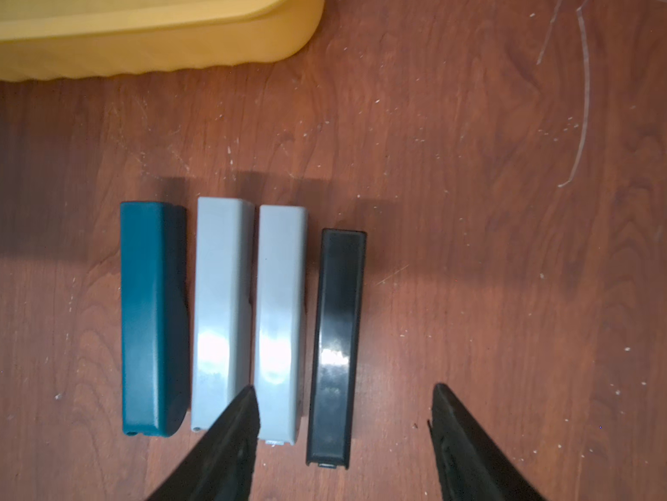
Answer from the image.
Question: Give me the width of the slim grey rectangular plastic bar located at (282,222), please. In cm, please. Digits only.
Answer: 2.6

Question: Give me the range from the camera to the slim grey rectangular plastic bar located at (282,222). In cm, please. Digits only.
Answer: 16.6

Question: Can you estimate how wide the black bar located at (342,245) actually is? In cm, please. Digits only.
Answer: 2.4

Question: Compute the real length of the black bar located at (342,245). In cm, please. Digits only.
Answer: 13.1

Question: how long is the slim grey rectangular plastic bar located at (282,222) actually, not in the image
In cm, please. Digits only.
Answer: 13.2

